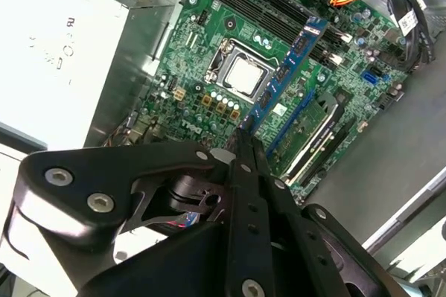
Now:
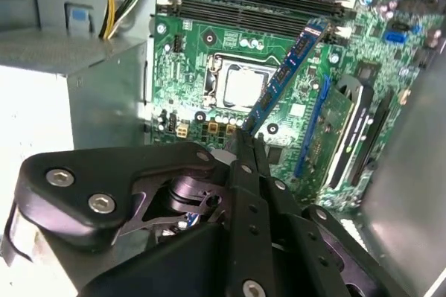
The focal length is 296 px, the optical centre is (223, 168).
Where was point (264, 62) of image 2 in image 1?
[267, 60]
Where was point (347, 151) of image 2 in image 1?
[310, 151]
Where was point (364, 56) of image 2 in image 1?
[344, 84]
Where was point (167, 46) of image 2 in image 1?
[193, 16]
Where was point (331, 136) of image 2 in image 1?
[302, 136]
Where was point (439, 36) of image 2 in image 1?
[399, 89]
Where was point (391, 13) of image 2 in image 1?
[372, 58]
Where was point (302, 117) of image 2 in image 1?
[281, 116]
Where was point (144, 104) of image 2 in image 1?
[152, 59]
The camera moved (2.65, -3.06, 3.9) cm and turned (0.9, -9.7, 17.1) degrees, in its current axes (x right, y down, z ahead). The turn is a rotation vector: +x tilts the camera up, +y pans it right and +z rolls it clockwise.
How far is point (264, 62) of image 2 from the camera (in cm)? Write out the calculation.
In image 1: (267, 60)
Lens distortion: small
Corrected for the turn = (267, 60) rotated by (-0.9, 9.7, -17.1) degrees = (284, 46)
Disparity in x = 284 − 264 = 20 px
Pixels from centre = 284 − 223 = 61 px
Depth = (focal length × move right − pixels from centre × move ahead) / disparity = (296 × 2.65 − 61 × 3.9) / 20 = (784.4 − 237.9) / 20 = 546.5 / 20 = 27.3 cm
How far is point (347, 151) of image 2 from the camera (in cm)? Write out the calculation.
In image 1: (310, 151)
Lens distortion: small
Corrected for the turn = (310, 151) rotated by (-0.9, 9.7, -17.1) degrees = (358, 120)
Disparity in y = 120 − 151 = -31 px
Pixels from centre = 120 − 168 = -48 px
Depth = (focal length × move down − pixels from centre × move ahead) / disparity = (296 × (-3.06) − (-48) × 3.9) / (-31) = (-905.76 − (-187.2)) / (-31) = -718.56 / (-31) = 23.2 cm
